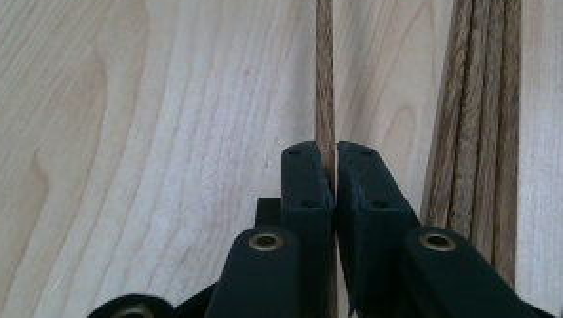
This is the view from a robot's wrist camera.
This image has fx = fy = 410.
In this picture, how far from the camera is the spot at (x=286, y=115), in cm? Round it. 15 cm
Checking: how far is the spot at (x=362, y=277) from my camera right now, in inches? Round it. 3 in
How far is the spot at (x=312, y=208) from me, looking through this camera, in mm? 79 mm
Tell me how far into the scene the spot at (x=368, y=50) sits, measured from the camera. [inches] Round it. 6 in
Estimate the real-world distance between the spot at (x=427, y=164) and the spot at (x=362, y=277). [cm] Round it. 7 cm
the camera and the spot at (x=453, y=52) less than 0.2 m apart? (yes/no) yes
